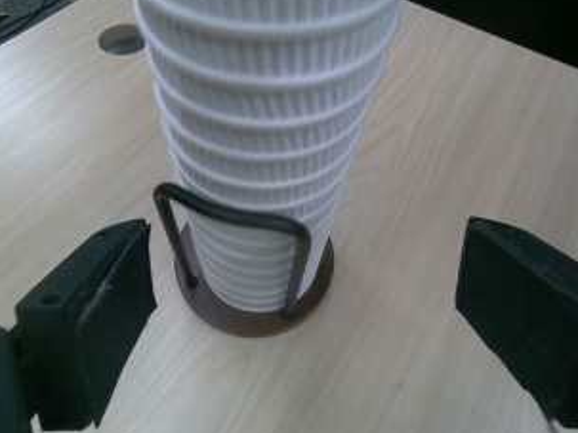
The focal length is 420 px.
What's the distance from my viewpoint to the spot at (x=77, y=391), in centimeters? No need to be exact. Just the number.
7
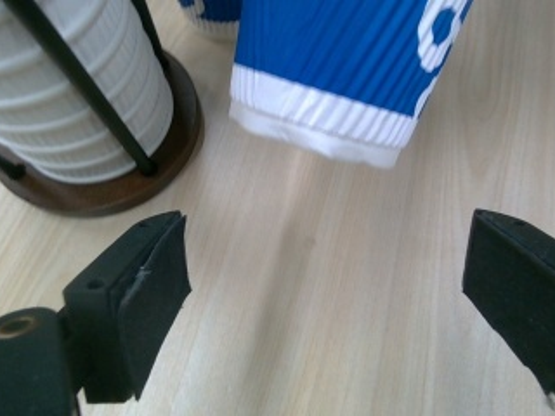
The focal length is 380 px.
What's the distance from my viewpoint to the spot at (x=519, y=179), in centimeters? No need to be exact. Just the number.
20
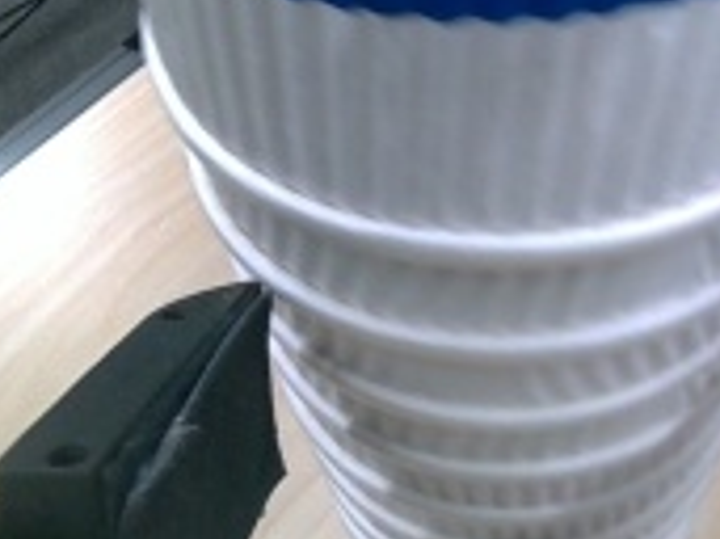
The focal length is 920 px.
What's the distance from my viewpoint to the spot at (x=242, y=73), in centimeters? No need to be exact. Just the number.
9
